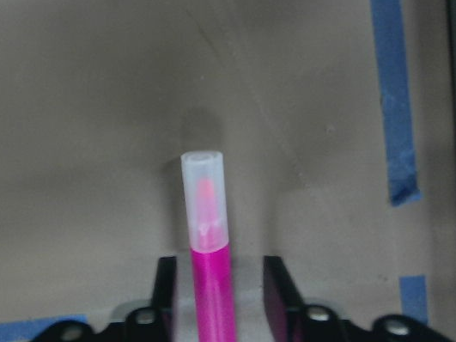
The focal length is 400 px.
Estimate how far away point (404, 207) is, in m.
0.152
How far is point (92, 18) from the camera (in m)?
0.146
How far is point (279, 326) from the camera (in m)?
0.129
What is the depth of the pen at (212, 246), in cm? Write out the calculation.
Actual size ≈ 1.4 cm
Opposite edges: (190, 248), (228, 245)
Size in pixels = sqrt((228 - 190)^2 + (248 - 245)^2) = 38 px
Distance from the camera = focal length * actual size / size in pixels = 400 * 1.4 / 38 = 14.7 cm
